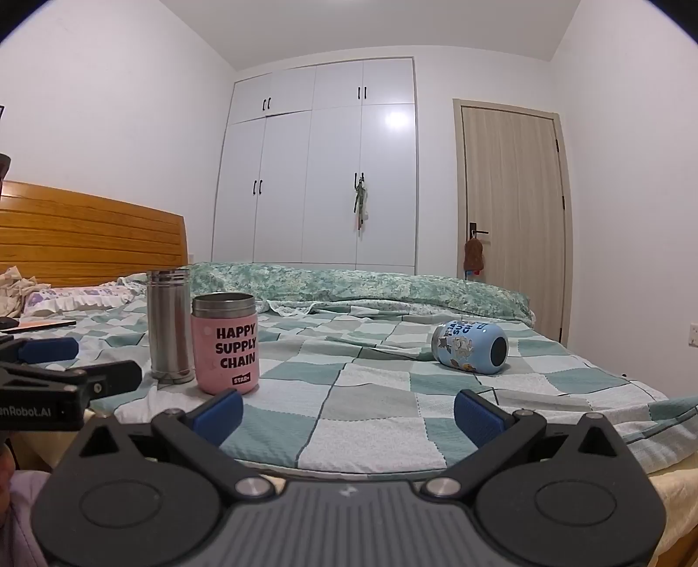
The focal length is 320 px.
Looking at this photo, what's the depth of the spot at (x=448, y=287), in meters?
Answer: Approximately 1.151 m.
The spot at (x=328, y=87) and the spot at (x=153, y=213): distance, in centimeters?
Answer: Approximately 174.9 cm.
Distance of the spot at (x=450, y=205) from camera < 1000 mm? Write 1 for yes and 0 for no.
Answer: 0
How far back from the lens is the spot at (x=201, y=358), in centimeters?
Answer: Approximately 33.9 cm.
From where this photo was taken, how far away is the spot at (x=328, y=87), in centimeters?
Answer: Approximately 227.3 cm.
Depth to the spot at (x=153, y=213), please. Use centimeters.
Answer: Approximately 182.3 cm.
